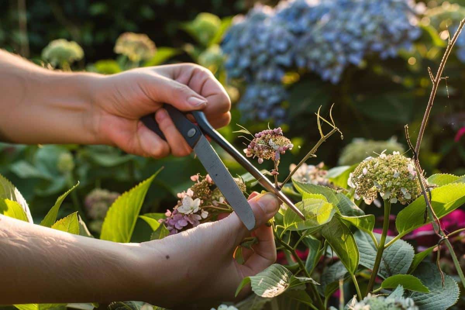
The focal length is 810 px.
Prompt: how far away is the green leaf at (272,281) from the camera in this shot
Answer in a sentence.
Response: Relative to the camera, the green leaf at (272,281) sits at a depth of 0.553 metres.

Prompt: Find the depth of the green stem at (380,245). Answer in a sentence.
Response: The green stem at (380,245) is at a depth of 0.593 metres.

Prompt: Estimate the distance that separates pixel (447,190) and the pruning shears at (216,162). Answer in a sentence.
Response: The distance separating pixel (447,190) and the pruning shears at (216,162) is roughly 0.185 metres.

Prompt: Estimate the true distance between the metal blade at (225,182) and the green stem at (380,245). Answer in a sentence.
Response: The direct distance between the metal blade at (225,182) and the green stem at (380,245) works out to 0.128 metres.

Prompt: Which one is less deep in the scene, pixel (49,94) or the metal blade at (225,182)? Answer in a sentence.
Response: Of the two, pixel (49,94) and the metal blade at (225,182), the one nearest the camera is the metal blade at (225,182).

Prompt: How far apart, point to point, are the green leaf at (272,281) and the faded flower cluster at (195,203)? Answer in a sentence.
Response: The estimated distance from the faded flower cluster at (195,203) to the green leaf at (272,281) is 0.102 metres.

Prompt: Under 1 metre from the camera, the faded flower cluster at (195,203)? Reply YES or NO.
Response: YES

